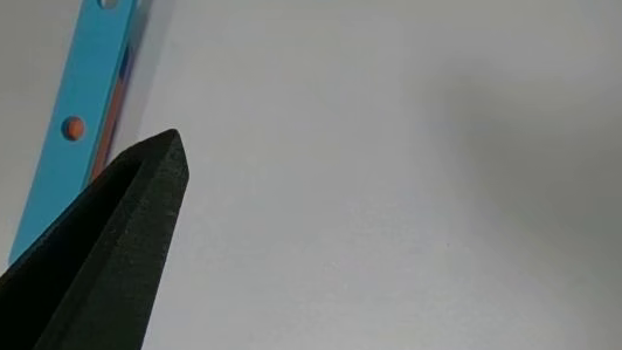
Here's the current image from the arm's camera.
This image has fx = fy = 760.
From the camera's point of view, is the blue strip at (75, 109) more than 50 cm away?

no

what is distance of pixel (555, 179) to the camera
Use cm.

25.2 cm

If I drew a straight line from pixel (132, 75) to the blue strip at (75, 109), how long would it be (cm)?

2.4 cm

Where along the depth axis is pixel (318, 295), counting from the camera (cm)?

27.3 cm

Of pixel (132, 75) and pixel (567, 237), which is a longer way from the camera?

pixel (132, 75)

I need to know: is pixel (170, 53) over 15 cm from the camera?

yes

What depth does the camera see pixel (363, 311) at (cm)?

26.7 cm

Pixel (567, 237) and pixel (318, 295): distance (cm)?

9.0 cm

